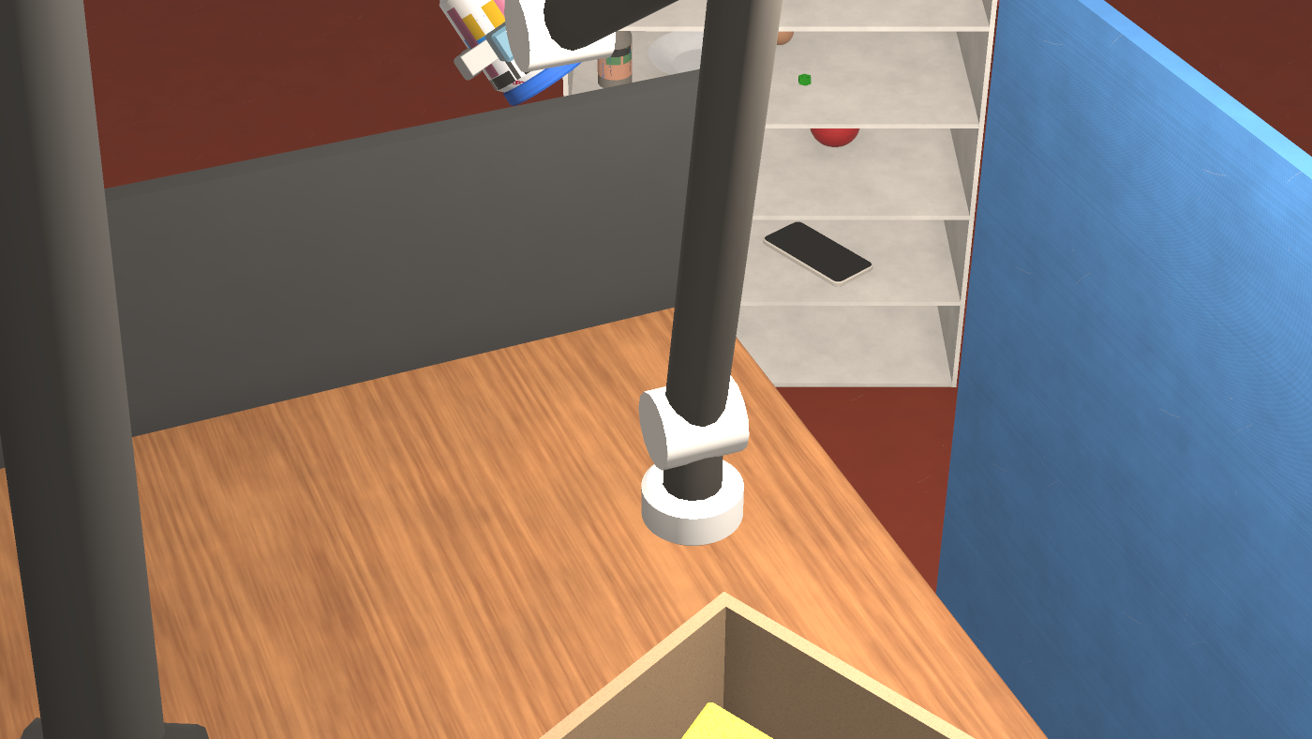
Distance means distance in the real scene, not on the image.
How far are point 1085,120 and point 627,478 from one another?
50.2cm

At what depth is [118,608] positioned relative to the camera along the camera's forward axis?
113.7cm

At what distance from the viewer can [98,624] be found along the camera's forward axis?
3.720ft

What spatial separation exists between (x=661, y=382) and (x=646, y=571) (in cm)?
24.4

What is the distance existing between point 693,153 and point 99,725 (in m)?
0.530

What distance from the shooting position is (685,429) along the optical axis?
154.8cm

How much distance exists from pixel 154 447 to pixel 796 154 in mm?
1362

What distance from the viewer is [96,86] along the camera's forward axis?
3620 mm

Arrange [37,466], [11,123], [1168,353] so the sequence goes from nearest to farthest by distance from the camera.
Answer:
[11,123], [37,466], [1168,353]

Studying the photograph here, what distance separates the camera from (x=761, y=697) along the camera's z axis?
139.7cm

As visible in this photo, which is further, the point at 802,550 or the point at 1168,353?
the point at 1168,353

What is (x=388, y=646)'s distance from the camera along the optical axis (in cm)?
151.8

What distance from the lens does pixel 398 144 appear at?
5.459 feet

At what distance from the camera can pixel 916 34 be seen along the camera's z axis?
2859 mm

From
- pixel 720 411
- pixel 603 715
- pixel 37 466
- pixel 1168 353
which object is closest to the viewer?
pixel 37 466

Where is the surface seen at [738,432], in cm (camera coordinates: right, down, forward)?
(6.3, 4.8, 156.4)

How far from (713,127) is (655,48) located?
4.836 feet

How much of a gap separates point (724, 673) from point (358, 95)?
235.6 centimetres

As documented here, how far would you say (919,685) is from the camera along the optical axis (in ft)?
4.874

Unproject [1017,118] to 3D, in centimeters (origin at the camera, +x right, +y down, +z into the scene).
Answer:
(32.8, -22.8, 186.9)

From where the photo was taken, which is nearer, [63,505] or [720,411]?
[63,505]

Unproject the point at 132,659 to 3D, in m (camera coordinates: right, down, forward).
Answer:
(-0.295, 0.163, 1.157)
